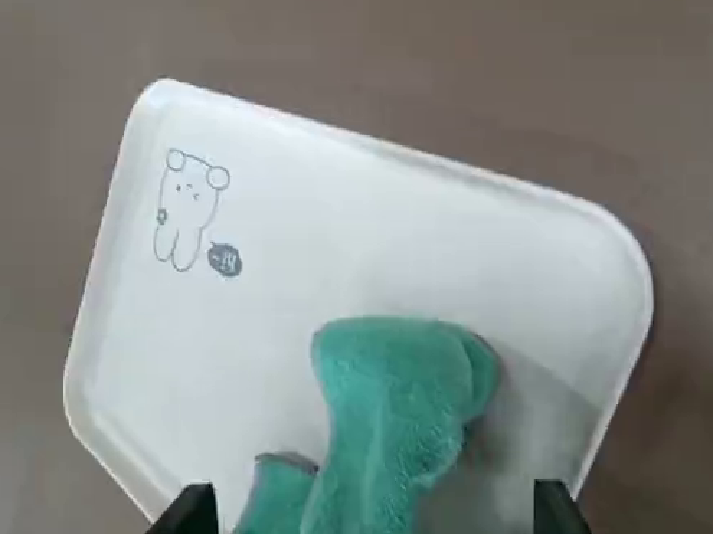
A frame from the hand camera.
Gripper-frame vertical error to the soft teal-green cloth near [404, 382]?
Up: 22 mm
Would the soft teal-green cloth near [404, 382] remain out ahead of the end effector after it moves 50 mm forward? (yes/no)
No
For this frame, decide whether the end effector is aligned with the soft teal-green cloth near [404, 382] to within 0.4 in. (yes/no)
No
